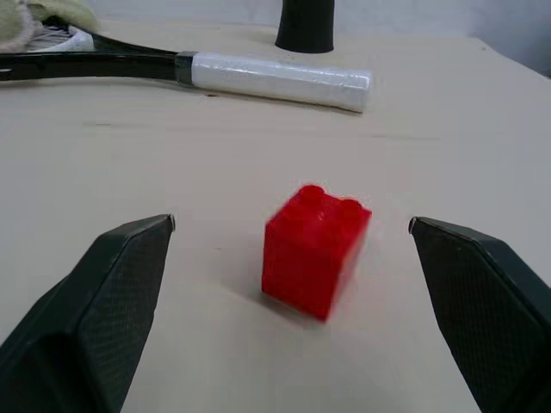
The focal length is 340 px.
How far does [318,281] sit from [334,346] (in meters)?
0.023

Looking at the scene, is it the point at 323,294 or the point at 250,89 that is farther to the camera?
the point at 250,89

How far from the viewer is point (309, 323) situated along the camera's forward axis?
0.429ft

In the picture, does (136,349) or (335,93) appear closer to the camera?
(136,349)

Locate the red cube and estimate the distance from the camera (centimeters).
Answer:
(313, 251), 11.7 centimeters

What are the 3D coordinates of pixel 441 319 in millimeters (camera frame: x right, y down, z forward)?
(42, 28, 82)

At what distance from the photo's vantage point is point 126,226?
0.083 m

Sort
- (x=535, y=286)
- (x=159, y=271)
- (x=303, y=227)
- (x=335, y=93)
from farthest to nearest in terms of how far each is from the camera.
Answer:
(x=335, y=93), (x=303, y=227), (x=159, y=271), (x=535, y=286)

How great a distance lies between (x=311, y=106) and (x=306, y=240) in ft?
0.699

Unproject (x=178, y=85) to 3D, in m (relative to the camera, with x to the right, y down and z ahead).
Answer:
(-0.094, -0.122, 0.343)

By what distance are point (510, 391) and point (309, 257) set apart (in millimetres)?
68

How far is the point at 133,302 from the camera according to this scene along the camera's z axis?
73 mm

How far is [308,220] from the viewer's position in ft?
0.417

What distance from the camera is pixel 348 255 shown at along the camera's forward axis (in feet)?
0.390

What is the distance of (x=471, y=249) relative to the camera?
7.1 centimetres

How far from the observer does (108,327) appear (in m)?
0.062

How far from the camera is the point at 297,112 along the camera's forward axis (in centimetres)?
29.4

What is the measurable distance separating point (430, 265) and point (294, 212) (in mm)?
54
